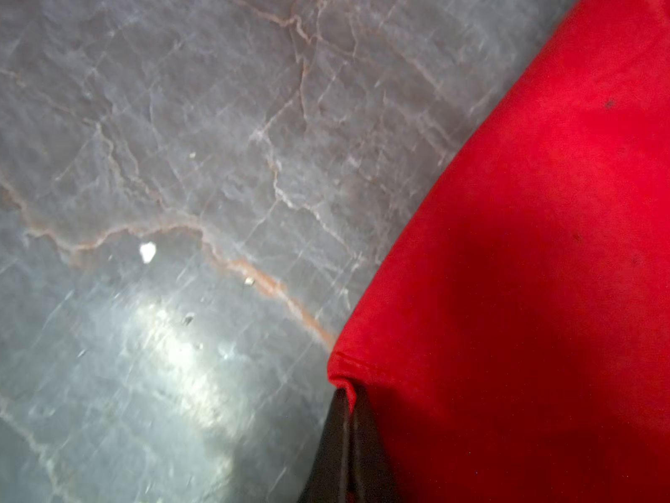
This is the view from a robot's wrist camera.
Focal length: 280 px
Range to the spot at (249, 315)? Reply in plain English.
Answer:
The spot at (249, 315) sits 104 mm from the camera.
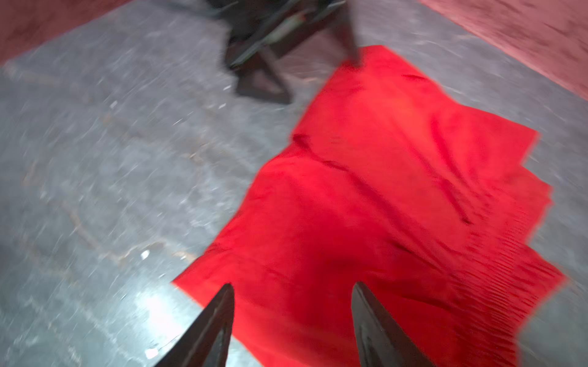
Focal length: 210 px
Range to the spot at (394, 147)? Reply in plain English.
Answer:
The spot at (394, 147) sits 229 mm from the camera.
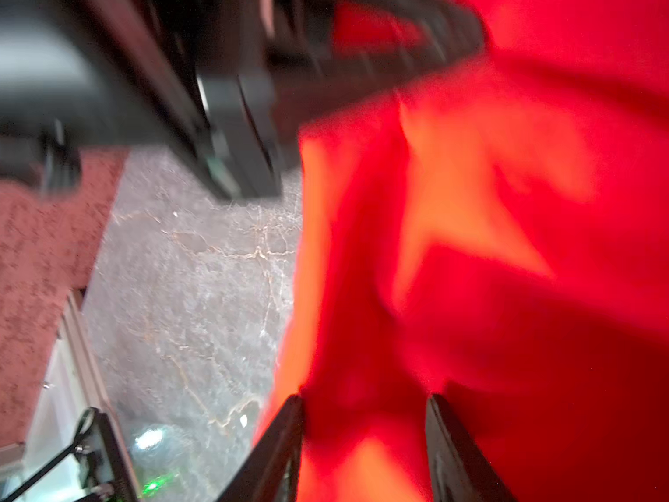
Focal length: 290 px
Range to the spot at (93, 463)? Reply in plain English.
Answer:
The spot at (93, 463) sits 331 mm from the camera.
